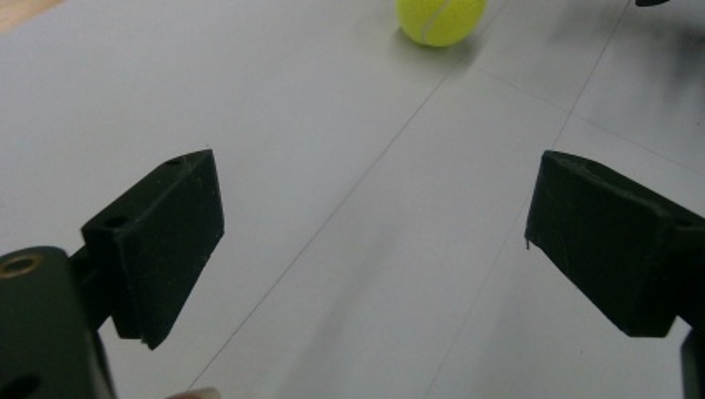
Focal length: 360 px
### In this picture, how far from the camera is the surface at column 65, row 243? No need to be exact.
about 19 centimeters

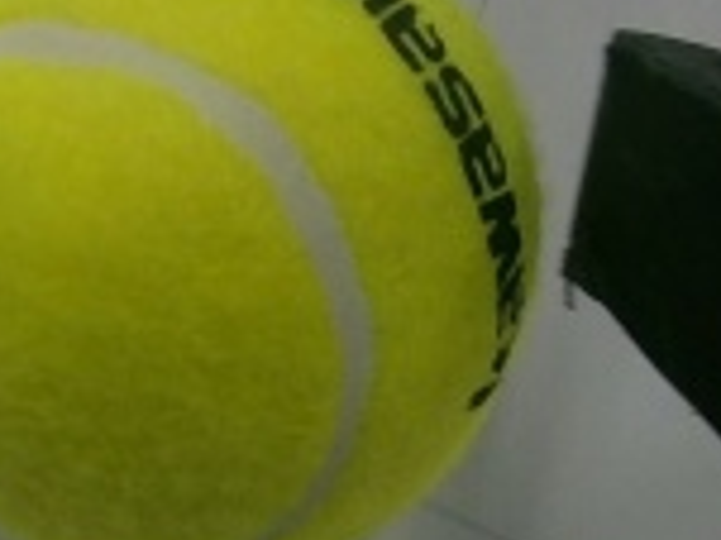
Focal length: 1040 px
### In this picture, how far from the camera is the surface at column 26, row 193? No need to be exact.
about 7 centimeters

